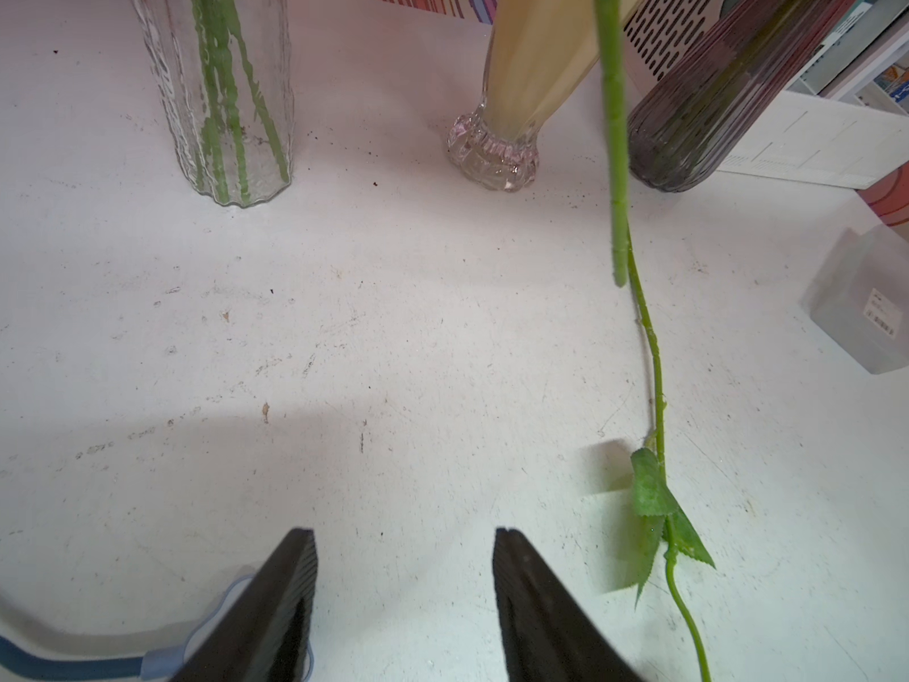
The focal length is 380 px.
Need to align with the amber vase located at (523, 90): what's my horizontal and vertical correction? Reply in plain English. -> The offset is 9.1 centimeters to the right and 11.3 centimeters up.
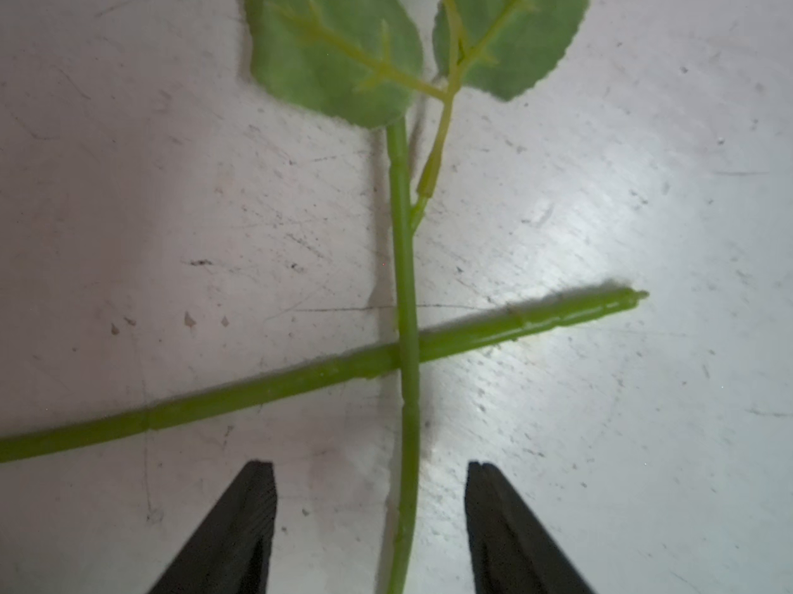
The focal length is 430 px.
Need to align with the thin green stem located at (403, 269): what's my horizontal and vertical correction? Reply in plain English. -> The offset is 0.9 centimeters to the right and 3.5 centimeters up.
